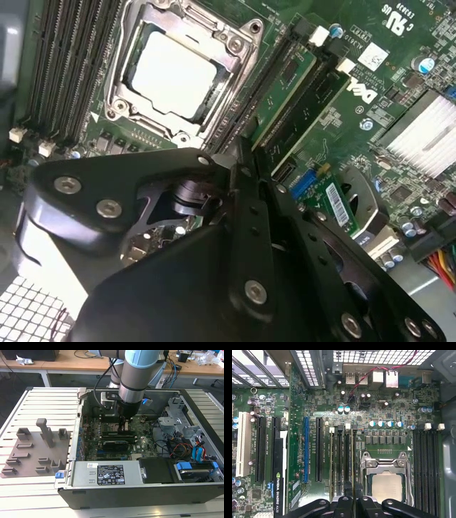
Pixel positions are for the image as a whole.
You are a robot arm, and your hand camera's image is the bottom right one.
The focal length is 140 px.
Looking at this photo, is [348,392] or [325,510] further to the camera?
[348,392]

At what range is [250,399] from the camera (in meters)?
0.199

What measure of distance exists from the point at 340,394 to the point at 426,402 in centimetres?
13.5

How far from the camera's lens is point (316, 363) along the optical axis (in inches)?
5.47

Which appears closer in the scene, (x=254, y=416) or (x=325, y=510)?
(x=325, y=510)

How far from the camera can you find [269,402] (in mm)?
199

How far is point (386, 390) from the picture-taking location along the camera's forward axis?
194 mm

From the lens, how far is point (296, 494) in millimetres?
151

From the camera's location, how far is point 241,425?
182 millimetres

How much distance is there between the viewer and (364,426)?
20.6 cm

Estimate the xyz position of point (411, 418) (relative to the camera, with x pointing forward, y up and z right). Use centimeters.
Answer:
(21.0, 2.6, 10.3)

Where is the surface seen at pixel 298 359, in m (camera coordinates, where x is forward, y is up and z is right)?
(0.130, 0.073, -0.042)

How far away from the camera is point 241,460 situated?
0.586ft

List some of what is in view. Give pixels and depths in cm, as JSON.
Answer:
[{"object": "white latch", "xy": [347, 426], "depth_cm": 18.5}, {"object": "CPU socket", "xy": [386, 484], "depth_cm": 19.5}, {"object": "green motherboard", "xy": [389, 409], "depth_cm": 21.0}]

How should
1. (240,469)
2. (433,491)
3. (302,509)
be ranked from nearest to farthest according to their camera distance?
(302,509) < (240,469) < (433,491)

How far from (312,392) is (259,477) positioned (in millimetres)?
141

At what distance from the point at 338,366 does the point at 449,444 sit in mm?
194

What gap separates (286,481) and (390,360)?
178 mm
